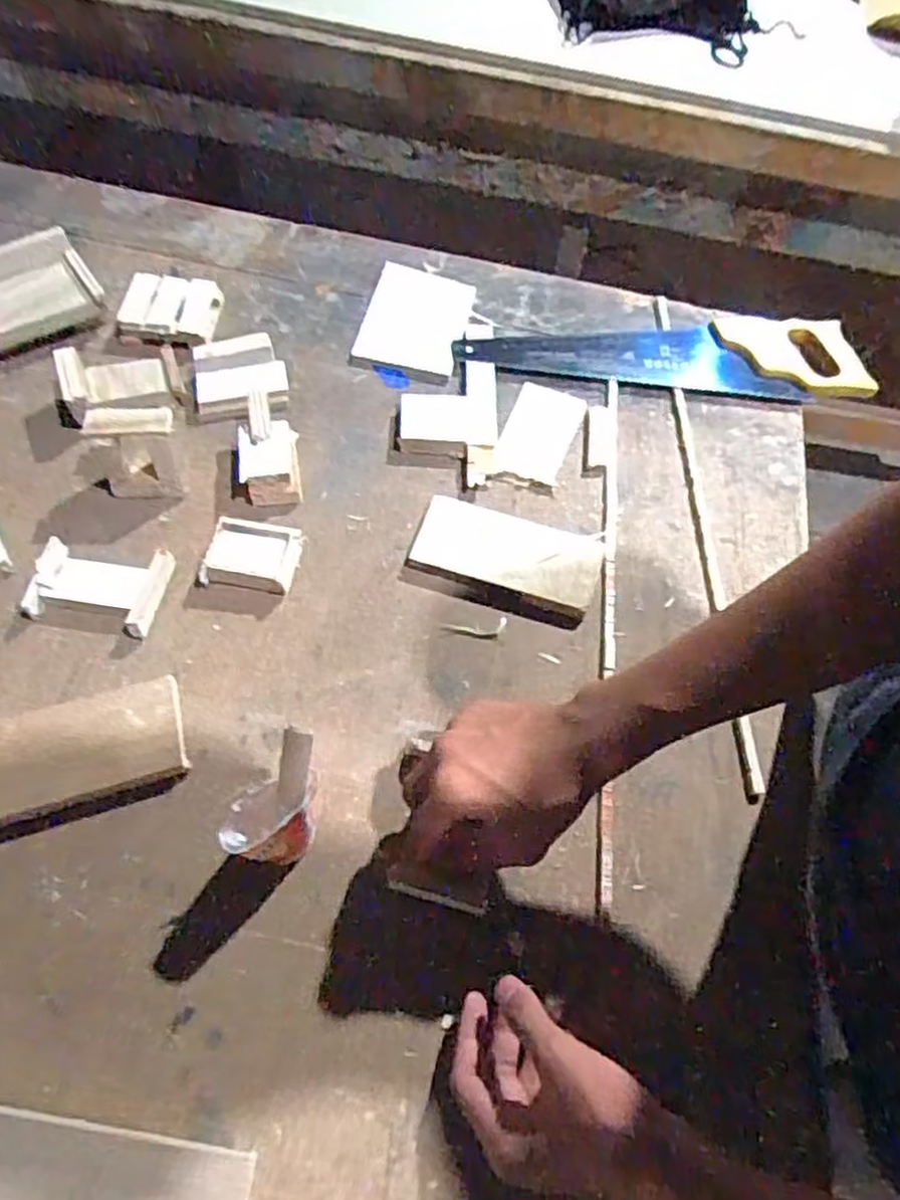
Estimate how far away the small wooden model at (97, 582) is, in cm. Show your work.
Endpoints: (33, 572), (164, 597)
Actual size ≈ 10.4 cm
Apparent size = √((164 - 33)² + (597 - 572)²) = 133 px
Focal length ≈ 750 px
Depth = focal length · actual size / apparent size = 750 · 10.4 / 133 = 58.6 cm
